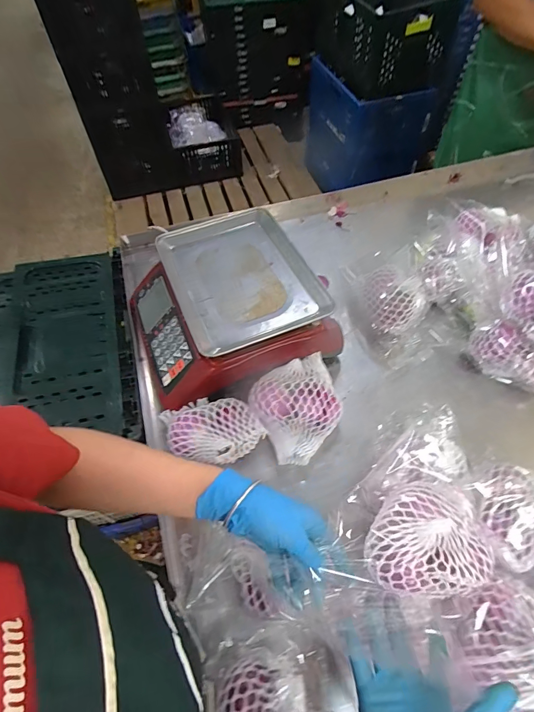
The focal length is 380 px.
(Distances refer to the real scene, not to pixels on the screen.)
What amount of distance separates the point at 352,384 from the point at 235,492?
0.38 meters

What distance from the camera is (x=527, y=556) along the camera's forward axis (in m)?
0.47

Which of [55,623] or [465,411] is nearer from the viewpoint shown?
[55,623]

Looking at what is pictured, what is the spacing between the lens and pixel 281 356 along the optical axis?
65.1 centimetres

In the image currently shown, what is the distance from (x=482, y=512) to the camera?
0.50 meters

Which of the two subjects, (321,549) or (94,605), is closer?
(94,605)

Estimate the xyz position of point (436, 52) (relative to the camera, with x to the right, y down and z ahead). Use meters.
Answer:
(0.715, -1.271, 1.699)

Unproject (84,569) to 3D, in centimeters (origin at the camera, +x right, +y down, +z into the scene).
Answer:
(-12.8, 15.0, 25.6)

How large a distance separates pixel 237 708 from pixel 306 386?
0.41 metres

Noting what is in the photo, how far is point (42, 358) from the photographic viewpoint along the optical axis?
2.734 feet

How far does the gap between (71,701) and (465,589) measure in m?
0.41

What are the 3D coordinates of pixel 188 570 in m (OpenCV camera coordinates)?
(-0.110, 0.304, 0.517)

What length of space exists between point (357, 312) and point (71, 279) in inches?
29.44

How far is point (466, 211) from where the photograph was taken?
2.821 ft

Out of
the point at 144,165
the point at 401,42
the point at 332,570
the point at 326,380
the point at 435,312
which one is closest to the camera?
the point at 332,570

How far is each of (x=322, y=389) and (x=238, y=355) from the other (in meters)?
0.15

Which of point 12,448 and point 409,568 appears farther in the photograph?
point 409,568

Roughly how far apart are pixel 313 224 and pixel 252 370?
1.698 feet

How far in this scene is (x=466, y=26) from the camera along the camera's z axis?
5.641 ft

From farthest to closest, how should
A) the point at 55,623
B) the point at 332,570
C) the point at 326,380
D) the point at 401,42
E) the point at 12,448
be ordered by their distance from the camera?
the point at 401,42
the point at 326,380
the point at 332,570
the point at 12,448
the point at 55,623

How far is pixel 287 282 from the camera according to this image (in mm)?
688

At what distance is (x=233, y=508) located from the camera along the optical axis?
375 mm

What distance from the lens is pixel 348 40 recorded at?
1.82 meters
